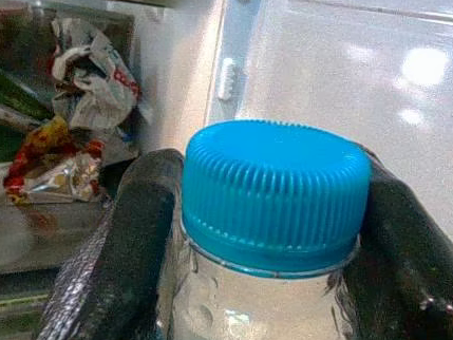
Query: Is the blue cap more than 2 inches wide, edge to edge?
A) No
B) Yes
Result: A
